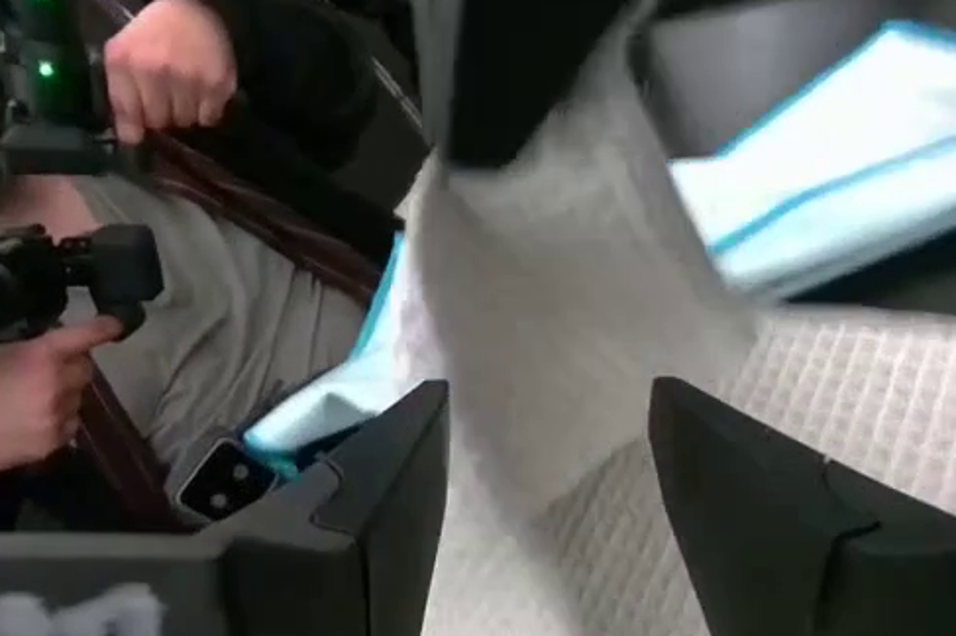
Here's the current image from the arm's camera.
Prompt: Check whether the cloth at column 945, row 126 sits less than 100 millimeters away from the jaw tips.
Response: no

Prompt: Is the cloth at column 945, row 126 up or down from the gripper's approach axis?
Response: up

